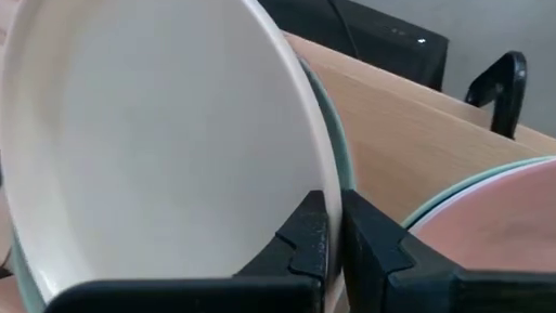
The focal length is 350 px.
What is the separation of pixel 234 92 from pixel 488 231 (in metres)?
0.111

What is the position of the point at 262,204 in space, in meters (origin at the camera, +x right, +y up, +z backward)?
(-0.005, -0.017, -0.127)

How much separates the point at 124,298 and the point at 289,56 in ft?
0.261

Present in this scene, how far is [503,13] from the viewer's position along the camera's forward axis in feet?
3.422

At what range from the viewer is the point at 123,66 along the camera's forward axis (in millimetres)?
153

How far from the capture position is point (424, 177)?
0.172m

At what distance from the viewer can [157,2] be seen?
0.129 meters

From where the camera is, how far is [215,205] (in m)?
0.142

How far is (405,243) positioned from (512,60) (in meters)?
0.263

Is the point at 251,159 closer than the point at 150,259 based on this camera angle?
Yes

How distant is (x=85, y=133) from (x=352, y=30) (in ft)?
2.102

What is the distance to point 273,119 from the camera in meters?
0.116

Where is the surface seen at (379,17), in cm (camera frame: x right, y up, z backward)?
(21.0, 28.6, -70.1)

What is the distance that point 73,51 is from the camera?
16.4cm

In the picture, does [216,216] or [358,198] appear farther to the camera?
[216,216]

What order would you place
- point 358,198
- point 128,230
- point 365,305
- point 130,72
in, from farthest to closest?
1. point 128,230
2. point 130,72
3. point 358,198
4. point 365,305

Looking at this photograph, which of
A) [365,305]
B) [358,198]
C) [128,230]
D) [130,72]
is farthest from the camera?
[128,230]

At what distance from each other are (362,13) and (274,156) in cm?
68.5

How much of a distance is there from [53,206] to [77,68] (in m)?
0.075

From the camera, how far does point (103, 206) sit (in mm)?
180

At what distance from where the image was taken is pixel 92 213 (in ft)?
0.602

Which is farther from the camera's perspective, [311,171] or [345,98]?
[345,98]

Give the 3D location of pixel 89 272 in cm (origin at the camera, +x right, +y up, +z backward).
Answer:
(-9.6, -5.9, -18.5)
